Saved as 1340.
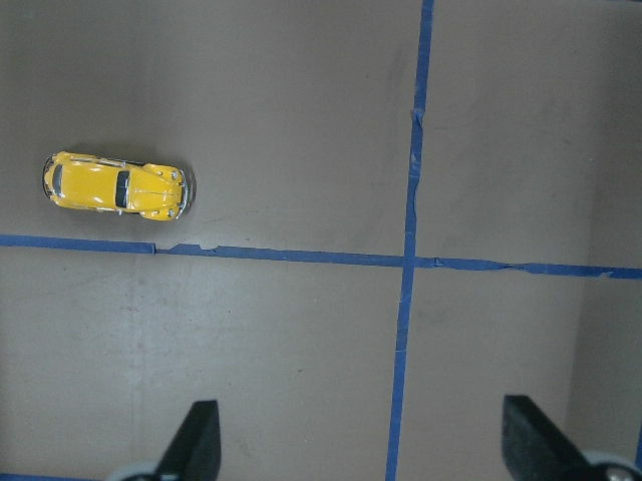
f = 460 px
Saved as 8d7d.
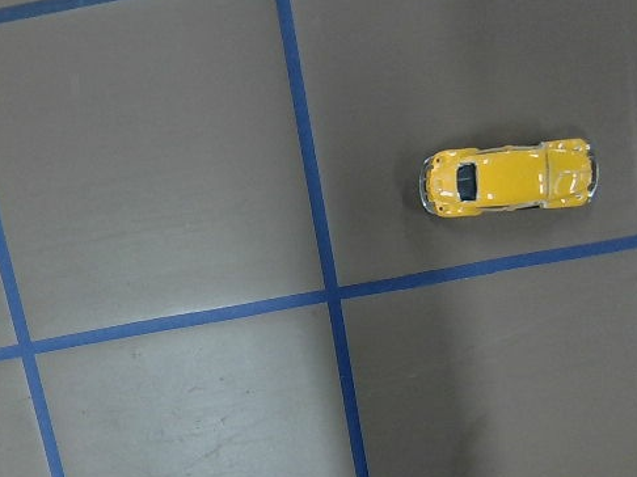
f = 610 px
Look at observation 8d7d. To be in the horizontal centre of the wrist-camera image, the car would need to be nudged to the left.
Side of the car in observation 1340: left.
